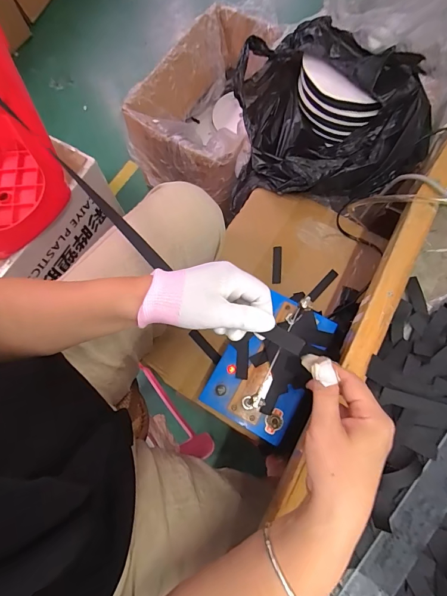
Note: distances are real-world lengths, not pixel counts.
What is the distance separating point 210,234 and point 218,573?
1.249 ft

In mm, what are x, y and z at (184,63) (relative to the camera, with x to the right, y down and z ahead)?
(-114, -684, 980)

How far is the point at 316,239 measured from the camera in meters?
0.625

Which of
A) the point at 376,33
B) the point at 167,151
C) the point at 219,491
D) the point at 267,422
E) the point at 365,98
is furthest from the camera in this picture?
the point at 167,151

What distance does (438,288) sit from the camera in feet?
1.296

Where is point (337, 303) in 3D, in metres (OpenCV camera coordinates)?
(0.198, 0.009, 0.582)

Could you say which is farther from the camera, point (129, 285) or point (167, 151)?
point (167, 151)

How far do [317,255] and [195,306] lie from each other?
0.386 m

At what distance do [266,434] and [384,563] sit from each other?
16.0 cm

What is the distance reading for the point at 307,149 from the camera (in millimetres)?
661

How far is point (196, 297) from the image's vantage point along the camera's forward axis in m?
0.297

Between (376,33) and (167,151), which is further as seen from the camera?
(167,151)

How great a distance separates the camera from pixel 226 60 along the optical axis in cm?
108.6

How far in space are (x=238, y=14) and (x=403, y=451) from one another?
3.942ft

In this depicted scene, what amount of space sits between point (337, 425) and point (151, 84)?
1.014 metres

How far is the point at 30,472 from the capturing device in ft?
0.735

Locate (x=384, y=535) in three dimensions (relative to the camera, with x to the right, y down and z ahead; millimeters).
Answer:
(154, 228, 322)

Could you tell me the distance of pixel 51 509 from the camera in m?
0.224

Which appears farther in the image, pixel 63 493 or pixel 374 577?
pixel 374 577

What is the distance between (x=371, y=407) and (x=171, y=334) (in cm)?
36.3

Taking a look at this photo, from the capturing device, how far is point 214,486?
0.466m

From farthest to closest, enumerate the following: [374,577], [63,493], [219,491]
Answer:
[219,491], [374,577], [63,493]

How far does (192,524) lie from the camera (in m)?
0.419
